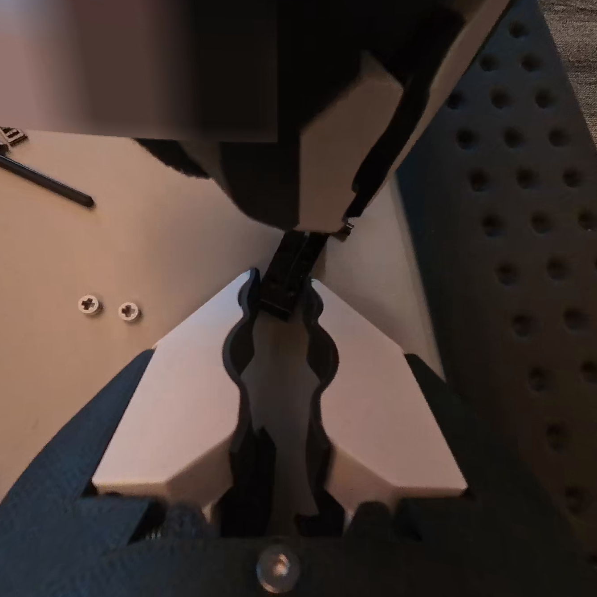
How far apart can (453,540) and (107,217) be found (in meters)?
0.160

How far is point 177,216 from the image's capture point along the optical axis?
0.516 feet

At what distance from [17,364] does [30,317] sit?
0.018 meters

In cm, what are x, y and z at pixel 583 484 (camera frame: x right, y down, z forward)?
(10.4, 6.9, 13.3)

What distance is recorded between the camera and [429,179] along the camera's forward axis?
0.169 m

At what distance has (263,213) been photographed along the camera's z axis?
0.220 feet

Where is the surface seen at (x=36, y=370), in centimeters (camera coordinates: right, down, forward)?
(-9.8, 2.7, 12.9)

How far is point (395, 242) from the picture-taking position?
0.566 ft

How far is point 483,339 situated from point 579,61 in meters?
1.730

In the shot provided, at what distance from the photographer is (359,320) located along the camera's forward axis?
0.107 meters

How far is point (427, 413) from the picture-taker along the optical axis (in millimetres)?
77

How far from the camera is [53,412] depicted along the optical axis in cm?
12.6

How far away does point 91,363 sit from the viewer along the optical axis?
0.133 meters

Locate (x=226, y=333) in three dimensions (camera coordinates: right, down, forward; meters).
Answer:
(-0.020, 0.010, 0.099)

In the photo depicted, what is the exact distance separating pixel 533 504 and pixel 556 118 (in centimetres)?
19.3

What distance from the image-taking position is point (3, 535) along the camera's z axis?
0.052m

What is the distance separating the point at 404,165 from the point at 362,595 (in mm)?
171

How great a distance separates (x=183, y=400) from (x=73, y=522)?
2.9 centimetres
